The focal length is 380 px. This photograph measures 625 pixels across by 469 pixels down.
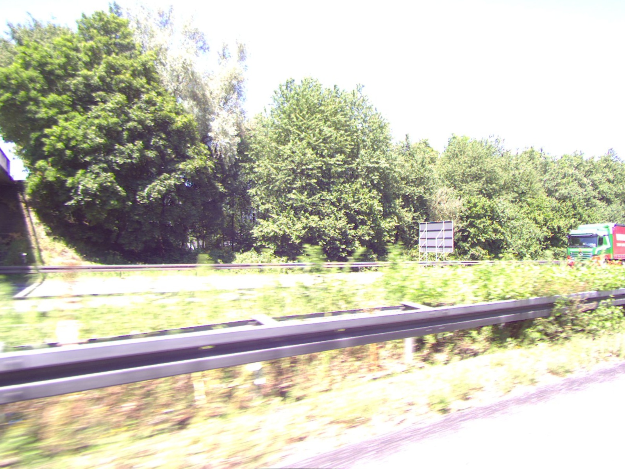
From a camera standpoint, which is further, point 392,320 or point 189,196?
point 189,196

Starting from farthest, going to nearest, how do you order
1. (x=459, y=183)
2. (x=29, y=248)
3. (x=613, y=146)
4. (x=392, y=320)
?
(x=613, y=146), (x=459, y=183), (x=29, y=248), (x=392, y=320)

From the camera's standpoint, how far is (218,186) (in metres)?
31.2

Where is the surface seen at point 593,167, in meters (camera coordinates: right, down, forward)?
(46.53, -10.66, 65.61)

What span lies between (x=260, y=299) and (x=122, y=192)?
23167 mm

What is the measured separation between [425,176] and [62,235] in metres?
33.6

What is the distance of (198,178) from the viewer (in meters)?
28.5

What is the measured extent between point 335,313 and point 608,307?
5.64m

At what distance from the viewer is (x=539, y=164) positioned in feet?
197

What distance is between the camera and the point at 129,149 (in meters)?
24.4

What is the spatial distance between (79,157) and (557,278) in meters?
26.7

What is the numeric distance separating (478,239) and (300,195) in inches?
876

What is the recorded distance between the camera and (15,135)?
2785cm

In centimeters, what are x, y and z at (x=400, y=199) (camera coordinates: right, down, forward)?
(974, -374, 4297)

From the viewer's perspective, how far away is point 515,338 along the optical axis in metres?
5.57

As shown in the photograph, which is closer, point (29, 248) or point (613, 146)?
point (29, 248)

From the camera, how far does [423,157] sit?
4227 centimetres

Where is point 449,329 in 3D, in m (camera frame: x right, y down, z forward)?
(1.81, 1.22, 5.18)

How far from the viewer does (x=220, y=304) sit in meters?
3.79

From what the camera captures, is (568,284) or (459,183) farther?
(459,183)

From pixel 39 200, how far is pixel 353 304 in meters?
26.5

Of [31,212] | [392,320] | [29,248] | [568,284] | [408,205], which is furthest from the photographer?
[408,205]

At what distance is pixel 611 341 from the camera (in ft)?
18.3
